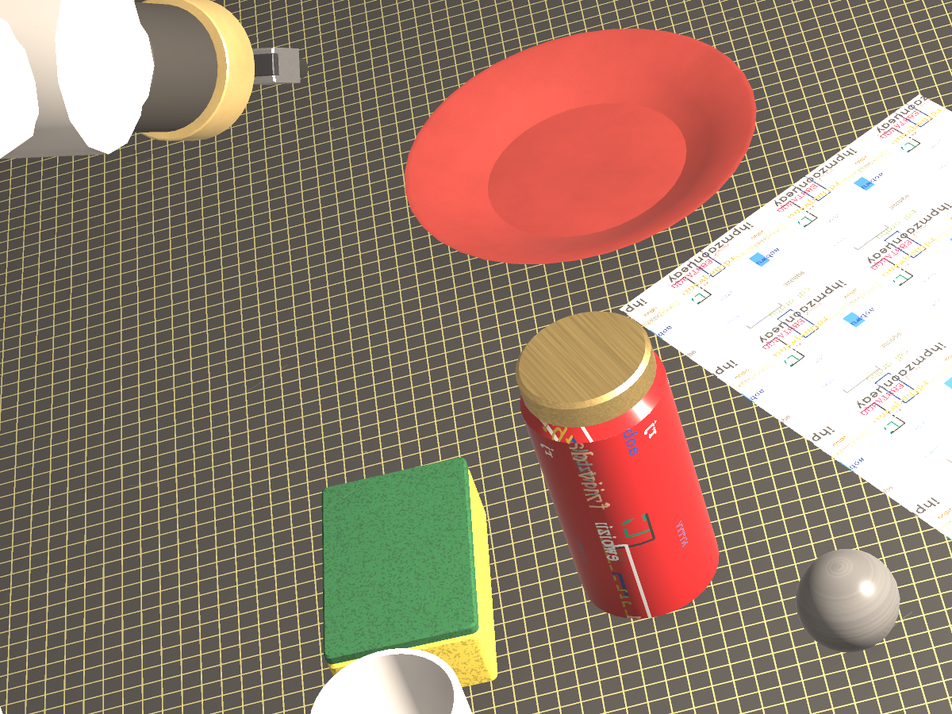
What distance is the plate @ (580, 146) from the camera at (m)?

1.53 metres or so.

In three-dimensional space, how far apart are the jar @ (616, 464) and the point at (290, 40) (m)?

I get 0.57 metres.

What's farther from the viewpoint: the jar @ (616, 464) or the point at (584, 167)?

The more distant is the point at (584, 167).

How far from the camera would you say the point at (180, 402) is (m)?

It's 1.47 metres away.

Find the distance between the sponge @ (408, 570) and the camera. [m]

That's 1.28 metres.

Please compare the point at (418, 514) and the point at (497, 102) and say which is nearer to the camera.

The point at (418, 514) sits closer.

For the ball @ (847, 600) and the point at (397, 426), whose distance to the camera is larger?

It would be the point at (397, 426).

